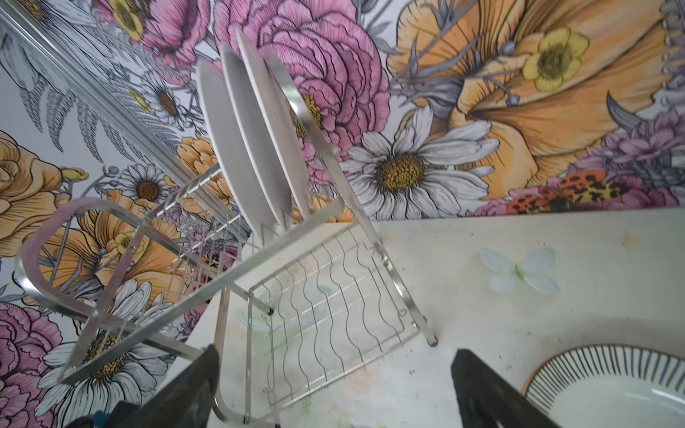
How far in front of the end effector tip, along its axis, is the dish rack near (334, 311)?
About 32.2 centimetres
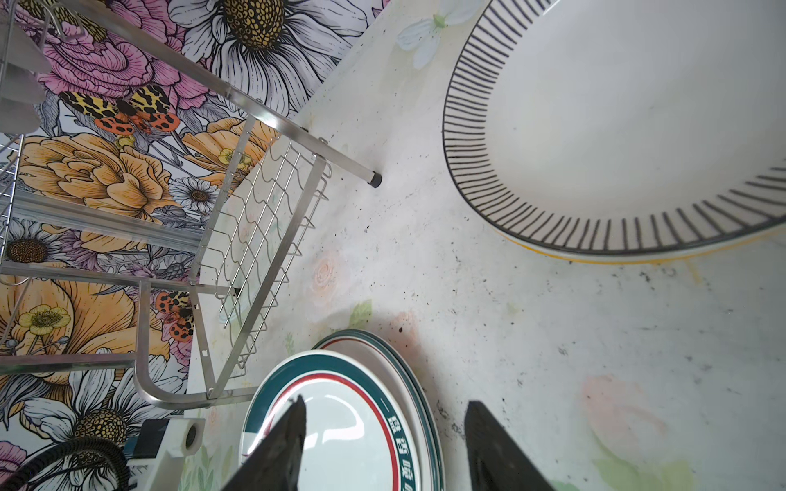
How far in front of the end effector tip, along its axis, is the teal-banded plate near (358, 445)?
About 8.7 centimetres
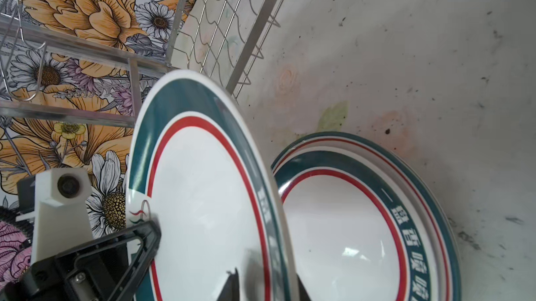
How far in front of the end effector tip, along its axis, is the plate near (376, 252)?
About 6.6 centimetres
